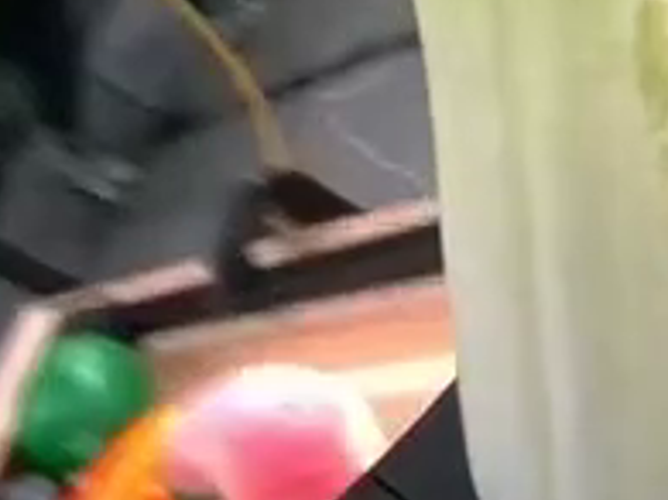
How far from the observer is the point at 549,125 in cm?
6.2

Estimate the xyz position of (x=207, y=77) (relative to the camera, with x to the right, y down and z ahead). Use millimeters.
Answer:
(-351, -512, 3375)

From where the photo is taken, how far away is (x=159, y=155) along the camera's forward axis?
10.850 ft

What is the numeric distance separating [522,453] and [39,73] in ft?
12.512

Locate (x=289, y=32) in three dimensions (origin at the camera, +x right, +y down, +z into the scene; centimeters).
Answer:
(-10.7, -60.0, 310.6)

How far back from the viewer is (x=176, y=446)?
43.2 cm

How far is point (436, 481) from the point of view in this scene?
7.3 centimetres

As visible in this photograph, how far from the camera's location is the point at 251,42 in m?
3.250

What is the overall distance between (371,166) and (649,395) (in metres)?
2.327

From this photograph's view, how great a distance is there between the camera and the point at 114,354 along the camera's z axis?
1.951 feet

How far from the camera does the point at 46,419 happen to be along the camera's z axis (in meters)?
0.574

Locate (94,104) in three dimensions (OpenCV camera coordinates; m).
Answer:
(-0.755, -0.483, 3.837)

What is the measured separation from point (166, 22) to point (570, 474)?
3.925m

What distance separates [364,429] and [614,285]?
0.384 metres

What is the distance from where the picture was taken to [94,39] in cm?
399.1

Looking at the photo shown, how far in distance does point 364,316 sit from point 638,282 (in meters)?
0.447

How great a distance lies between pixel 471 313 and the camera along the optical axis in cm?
6.9
